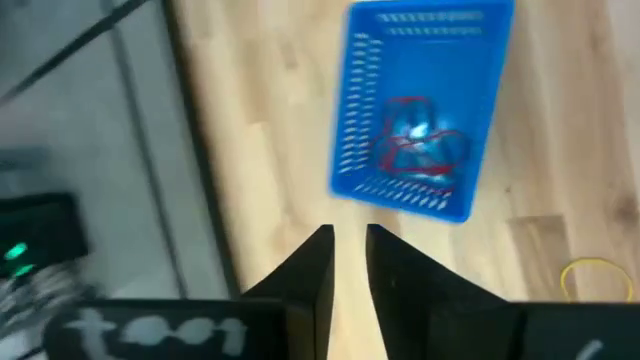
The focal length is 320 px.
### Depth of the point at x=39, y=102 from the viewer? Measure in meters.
I'd say 2.3 m.

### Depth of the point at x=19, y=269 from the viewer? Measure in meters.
I'd say 2.0 m.

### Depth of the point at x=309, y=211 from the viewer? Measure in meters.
I'd say 0.4 m.

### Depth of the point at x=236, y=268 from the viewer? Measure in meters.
I'd say 0.4 m.

